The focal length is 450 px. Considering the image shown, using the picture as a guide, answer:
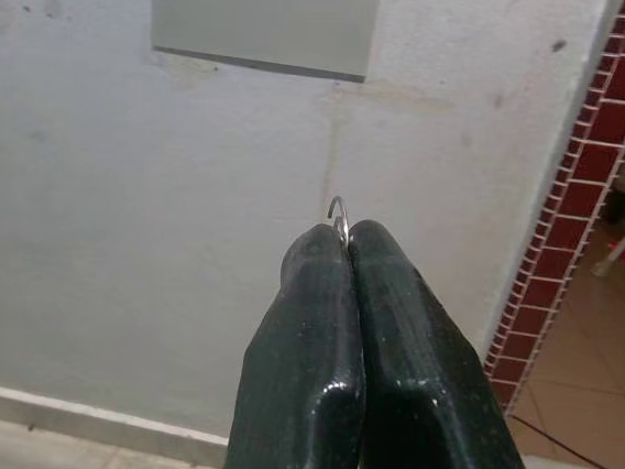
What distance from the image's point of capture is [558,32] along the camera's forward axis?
1.818 feet

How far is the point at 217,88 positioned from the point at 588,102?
1.625ft

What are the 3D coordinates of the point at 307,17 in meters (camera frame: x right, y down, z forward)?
(-0.007, -0.284, 0.572)

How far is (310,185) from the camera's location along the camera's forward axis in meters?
0.671

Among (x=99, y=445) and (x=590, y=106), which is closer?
(x=590, y=106)

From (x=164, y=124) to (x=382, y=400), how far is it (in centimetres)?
66.9

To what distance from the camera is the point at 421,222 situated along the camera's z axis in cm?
67.6

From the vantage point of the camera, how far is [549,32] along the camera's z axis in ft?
1.821

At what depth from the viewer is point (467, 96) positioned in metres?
0.595

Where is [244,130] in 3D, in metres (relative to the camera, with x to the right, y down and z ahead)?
(-0.100, -0.153, 0.648)

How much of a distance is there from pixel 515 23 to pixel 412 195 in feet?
0.842

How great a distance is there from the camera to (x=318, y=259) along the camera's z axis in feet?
0.251

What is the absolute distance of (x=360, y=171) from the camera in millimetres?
653

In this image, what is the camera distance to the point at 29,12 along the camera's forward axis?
24.18 inches

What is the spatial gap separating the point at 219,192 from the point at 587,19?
1.787 feet

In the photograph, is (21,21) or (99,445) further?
(99,445)

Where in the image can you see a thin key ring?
[337, 215]
